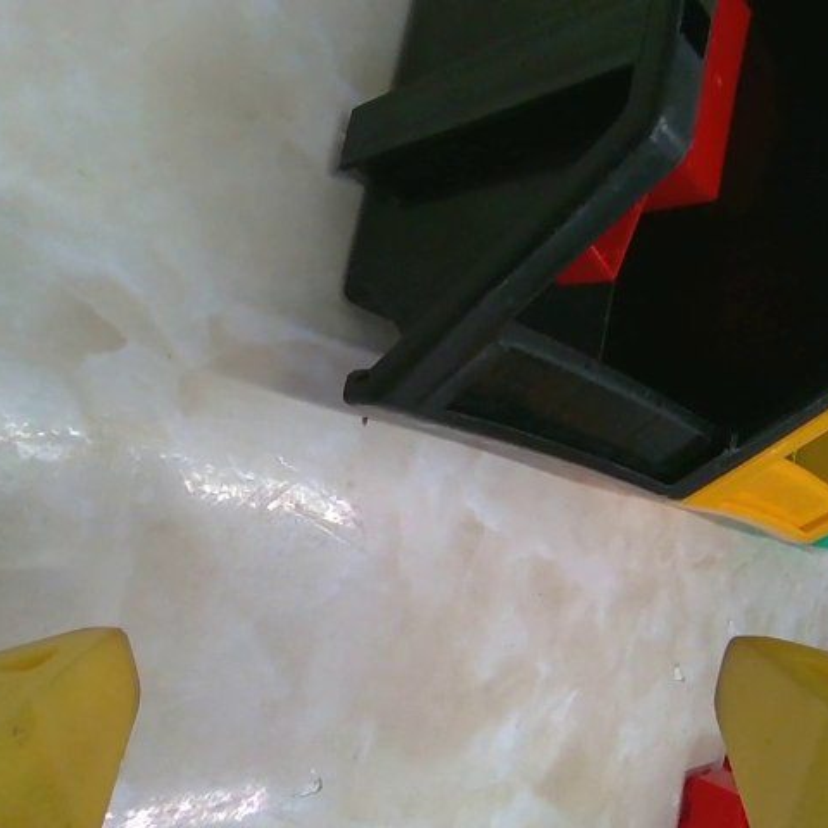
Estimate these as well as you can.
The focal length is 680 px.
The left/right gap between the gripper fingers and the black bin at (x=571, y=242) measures 0.8 inches right.
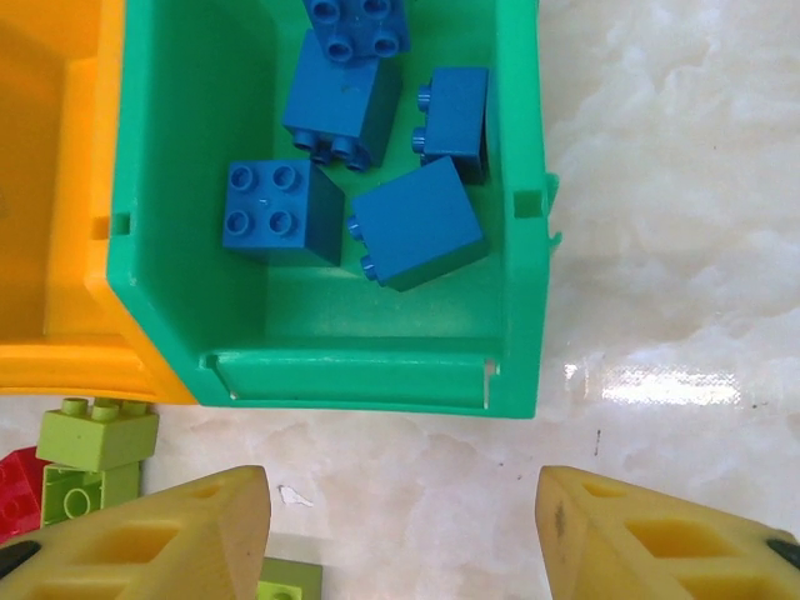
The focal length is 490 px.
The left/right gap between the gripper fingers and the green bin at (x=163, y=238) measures 2.8 inches left.
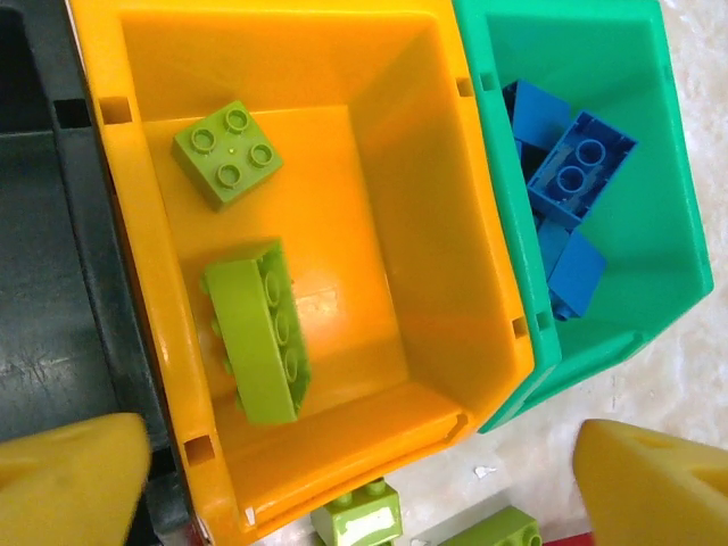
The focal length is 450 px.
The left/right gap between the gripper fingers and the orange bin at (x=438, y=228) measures 1.2 inches right.
